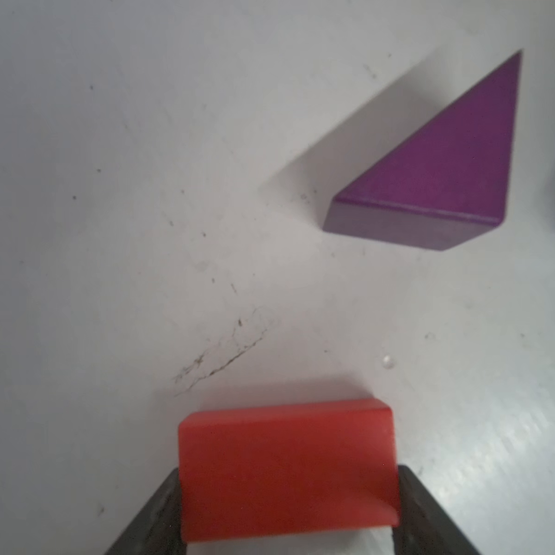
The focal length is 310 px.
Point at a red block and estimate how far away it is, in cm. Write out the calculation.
Pixel: (292, 469)
Edges: (179, 478), (395, 461)
Size in the image = sqrt((395 - 179)^2 + (478 - 461)^2) = 217 px
Actual size ≈ 5.8 cm
Distance from the camera = focal length * actual size / size in the image = 310 * 5.8 / 217 = 8.3 cm
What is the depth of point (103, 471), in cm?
9.8
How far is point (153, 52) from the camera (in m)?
0.104
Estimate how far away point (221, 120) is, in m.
0.102
